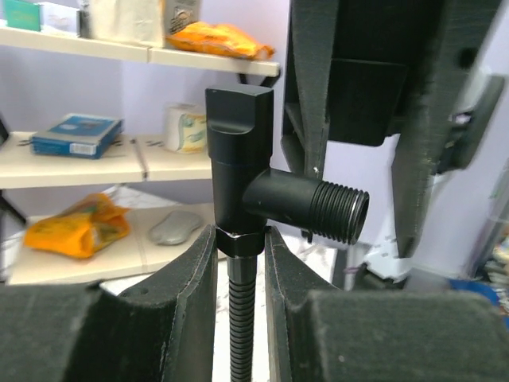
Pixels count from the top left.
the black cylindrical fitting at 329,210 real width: 0.7 inches
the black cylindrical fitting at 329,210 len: 1.8 inches
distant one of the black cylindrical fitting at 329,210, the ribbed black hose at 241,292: The ribbed black hose
